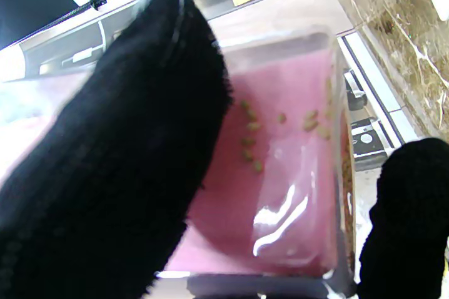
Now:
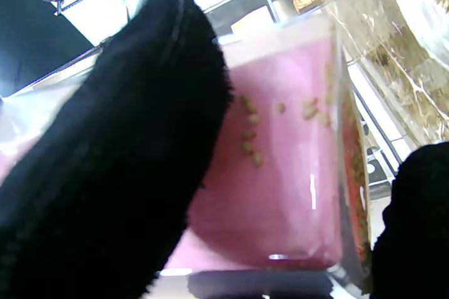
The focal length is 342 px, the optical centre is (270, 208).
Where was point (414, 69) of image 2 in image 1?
[419, 36]
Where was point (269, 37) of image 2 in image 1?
moved
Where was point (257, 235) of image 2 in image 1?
moved
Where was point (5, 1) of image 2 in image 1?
out of view
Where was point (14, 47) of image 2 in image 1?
out of view
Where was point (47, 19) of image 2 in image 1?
out of view
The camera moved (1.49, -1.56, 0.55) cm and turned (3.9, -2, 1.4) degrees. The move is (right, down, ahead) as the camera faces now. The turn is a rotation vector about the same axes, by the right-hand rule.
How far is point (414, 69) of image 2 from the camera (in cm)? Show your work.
Match in image 1: (419, 36)
Lens distortion: small
Without the rotation = (419, 36) rotated by (-3.9, 2, -1.4) degrees = (425, 58)
Shift in x = 425 - 414 = 11 px
Pixels from centre = 425 - 270 = 155 px
Depth = (focal length × move right - pixels from centre × move ahead) / shift = (342 × 1.49 - 155 × 0.55) / 11 = (509.58 - 85.25) / 11 = 424.33 / 11 = 38.6 cm
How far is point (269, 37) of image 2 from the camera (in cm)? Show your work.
Match in image 1: it moved, so can't triangulate
Depth ≈ 8.5 cm
